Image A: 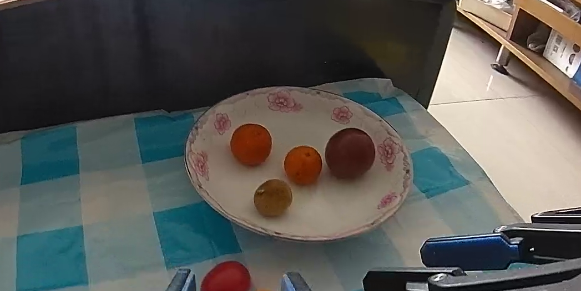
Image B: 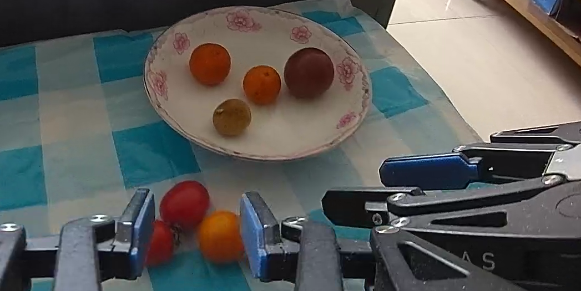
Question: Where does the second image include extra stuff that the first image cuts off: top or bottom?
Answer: bottom

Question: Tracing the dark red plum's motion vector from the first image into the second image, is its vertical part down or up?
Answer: up

